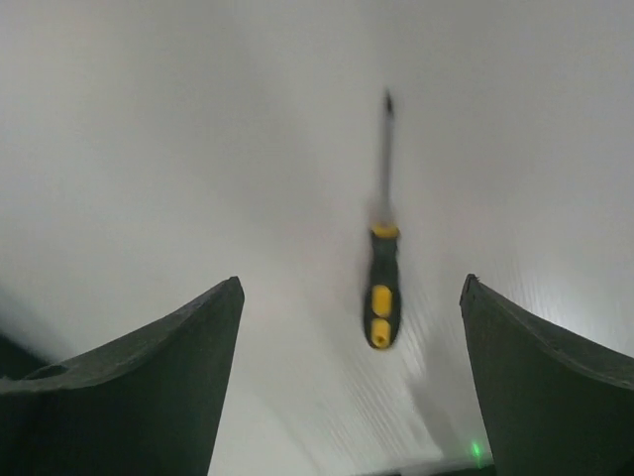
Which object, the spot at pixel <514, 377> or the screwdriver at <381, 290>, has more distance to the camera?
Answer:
screwdriver at <381, 290>
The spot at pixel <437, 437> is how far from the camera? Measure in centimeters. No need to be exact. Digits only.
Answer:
34
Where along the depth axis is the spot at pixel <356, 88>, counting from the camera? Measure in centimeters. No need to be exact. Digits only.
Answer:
22
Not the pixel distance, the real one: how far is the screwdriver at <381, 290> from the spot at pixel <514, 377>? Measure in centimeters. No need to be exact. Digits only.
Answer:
16
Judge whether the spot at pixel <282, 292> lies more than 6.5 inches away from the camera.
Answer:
Yes.
